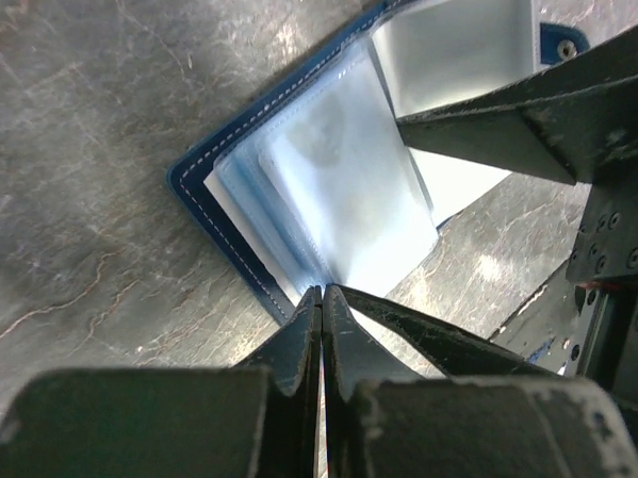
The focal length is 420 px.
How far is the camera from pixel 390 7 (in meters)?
0.157

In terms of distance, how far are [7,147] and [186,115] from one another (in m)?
0.044

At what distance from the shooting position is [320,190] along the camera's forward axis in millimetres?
149

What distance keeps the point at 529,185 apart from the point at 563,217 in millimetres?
69

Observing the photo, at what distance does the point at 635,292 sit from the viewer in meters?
0.130

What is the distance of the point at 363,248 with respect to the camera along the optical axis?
0.553 feet

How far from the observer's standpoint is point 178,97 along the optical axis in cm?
11.9

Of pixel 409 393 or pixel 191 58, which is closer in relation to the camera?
pixel 409 393

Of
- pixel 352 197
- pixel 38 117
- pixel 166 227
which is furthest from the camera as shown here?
pixel 352 197

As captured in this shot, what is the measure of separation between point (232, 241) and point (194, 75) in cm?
5.2

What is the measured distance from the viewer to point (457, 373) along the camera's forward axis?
0.356ft

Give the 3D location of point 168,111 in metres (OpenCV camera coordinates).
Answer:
(-0.042, -0.036, 0.119)

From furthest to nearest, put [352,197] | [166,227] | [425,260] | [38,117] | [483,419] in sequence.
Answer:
[425,260] → [352,197] → [166,227] → [38,117] → [483,419]

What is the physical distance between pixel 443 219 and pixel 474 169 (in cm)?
3.0

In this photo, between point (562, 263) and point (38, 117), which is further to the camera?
point (562, 263)

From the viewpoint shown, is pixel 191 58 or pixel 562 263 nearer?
pixel 191 58

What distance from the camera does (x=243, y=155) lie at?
5.08 inches

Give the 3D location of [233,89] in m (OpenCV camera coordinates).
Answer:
(-0.026, -0.046, 0.128)

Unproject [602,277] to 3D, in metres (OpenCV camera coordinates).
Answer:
(0.089, 0.012, 0.128)

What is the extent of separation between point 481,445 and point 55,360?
123 mm

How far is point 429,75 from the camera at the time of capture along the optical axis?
0.561 feet

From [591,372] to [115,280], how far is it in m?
0.149

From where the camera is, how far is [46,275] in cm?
11.0
